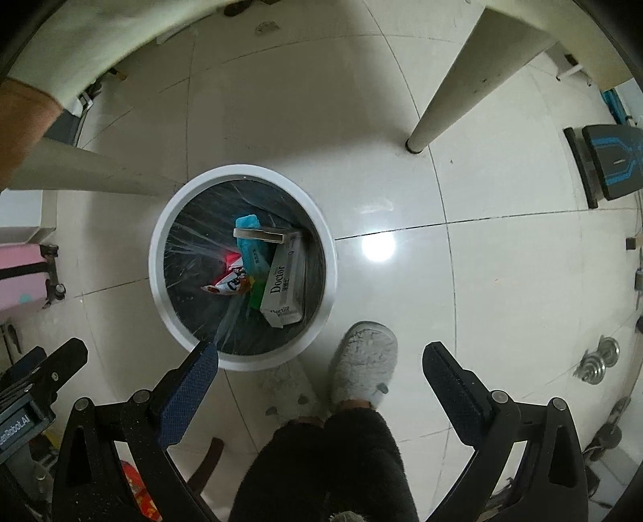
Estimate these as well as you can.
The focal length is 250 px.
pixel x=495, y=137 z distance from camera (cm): 42.8
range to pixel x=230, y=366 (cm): 27.0
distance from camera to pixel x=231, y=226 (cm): 38.5
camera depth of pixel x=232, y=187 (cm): 27.9
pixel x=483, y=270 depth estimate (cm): 46.9
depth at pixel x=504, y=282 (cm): 46.8
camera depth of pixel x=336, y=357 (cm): 51.1
